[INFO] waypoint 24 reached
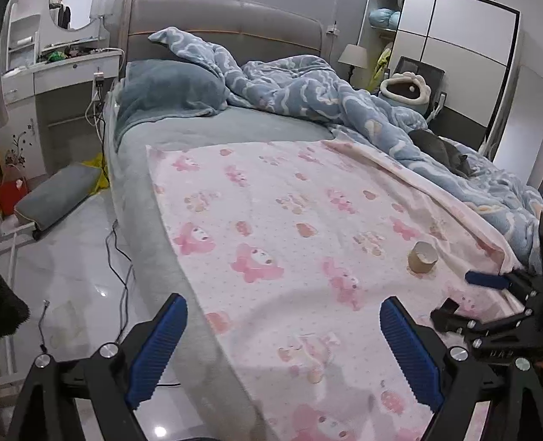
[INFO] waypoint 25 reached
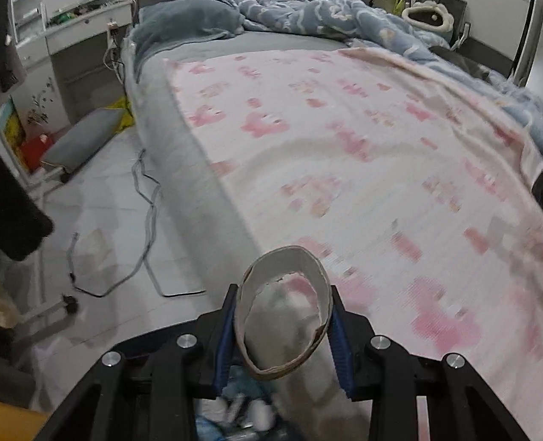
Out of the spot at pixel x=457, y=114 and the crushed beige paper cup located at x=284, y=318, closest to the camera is the crushed beige paper cup located at x=284, y=318.
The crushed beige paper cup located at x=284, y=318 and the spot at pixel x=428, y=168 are 23.1 centimetres apart.
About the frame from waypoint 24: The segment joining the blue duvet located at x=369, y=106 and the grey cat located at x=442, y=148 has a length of 33.3 centimetres.
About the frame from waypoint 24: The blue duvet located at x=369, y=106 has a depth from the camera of 69.4 centimetres.
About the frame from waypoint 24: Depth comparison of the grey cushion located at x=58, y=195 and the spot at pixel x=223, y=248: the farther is the grey cushion located at x=58, y=195.
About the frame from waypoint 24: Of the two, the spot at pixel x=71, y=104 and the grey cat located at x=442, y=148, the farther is the spot at pixel x=71, y=104.
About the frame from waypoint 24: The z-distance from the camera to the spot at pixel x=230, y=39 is 133.7 centimetres.
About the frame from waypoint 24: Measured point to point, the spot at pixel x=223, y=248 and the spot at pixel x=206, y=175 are 18.4 centimetres apart.
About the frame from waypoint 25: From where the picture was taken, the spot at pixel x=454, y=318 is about 14.5 centimetres away.
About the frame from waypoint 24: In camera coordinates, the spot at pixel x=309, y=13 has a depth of 162.5 centimetres.
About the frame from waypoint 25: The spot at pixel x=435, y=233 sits 19.7 centimetres from the camera.
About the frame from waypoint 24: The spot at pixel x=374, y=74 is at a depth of 226.5 centimetres.
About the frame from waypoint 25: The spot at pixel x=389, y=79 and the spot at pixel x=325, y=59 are 15.4 centimetres apart.
